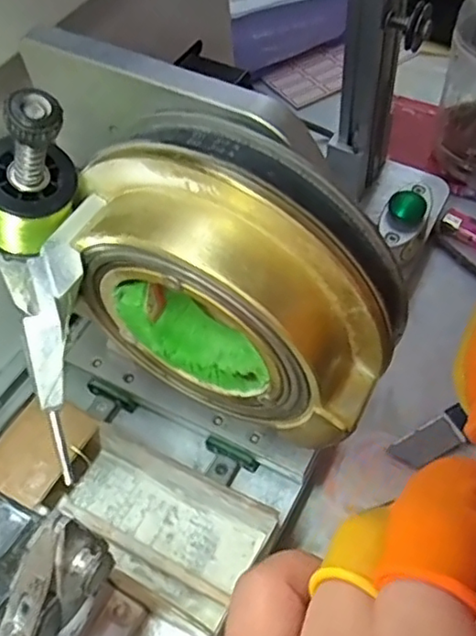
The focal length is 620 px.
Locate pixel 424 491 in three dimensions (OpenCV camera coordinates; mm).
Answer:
(38, 35, 124)

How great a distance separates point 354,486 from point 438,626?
21.8 cm

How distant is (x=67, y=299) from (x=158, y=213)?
4.1 cm

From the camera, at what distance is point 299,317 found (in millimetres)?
177

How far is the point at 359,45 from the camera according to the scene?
12.89 inches

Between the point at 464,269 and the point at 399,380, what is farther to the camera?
the point at 464,269

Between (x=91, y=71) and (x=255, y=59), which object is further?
(x=255, y=59)

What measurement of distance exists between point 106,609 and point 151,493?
0.052 metres

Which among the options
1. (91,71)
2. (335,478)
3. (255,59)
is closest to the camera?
(91,71)

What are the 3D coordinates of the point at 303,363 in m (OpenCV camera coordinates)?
(0.019, 0.013, 0.182)

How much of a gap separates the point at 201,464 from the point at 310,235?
180 millimetres

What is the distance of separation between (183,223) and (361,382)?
0.259 ft

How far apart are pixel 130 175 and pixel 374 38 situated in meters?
0.200

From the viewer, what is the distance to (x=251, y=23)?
1.580 ft

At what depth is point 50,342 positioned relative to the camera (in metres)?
0.188

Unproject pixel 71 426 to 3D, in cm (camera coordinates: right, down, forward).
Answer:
(-7.3, 4.8, 29.2)

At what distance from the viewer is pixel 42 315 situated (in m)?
0.189

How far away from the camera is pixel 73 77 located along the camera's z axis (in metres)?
0.205

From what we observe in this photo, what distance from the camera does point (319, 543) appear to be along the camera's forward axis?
0.310 m

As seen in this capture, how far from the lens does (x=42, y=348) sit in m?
0.187

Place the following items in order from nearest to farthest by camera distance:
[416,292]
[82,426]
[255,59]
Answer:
[82,426], [416,292], [255,59]

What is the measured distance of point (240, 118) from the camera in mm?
177

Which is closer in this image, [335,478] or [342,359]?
[342,359]
